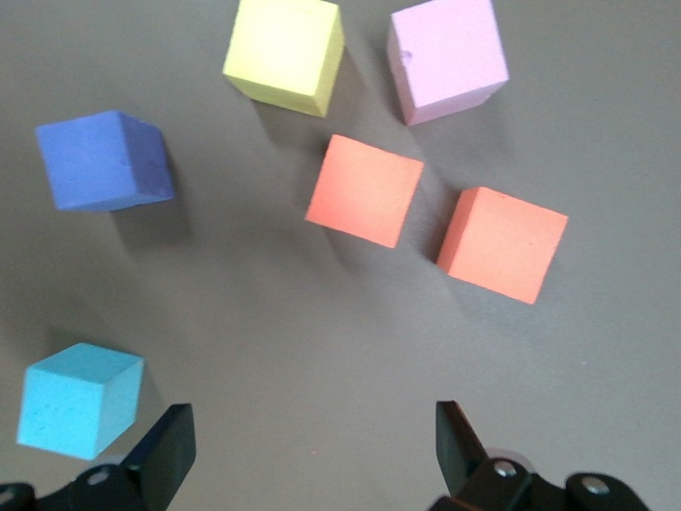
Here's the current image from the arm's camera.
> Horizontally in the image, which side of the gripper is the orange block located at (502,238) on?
right
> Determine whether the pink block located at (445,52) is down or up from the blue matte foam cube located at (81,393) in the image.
up
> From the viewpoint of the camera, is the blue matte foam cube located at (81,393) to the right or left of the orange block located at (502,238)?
left
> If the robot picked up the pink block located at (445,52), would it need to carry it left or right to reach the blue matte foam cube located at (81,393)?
left
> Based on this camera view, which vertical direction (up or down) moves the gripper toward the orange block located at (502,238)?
up
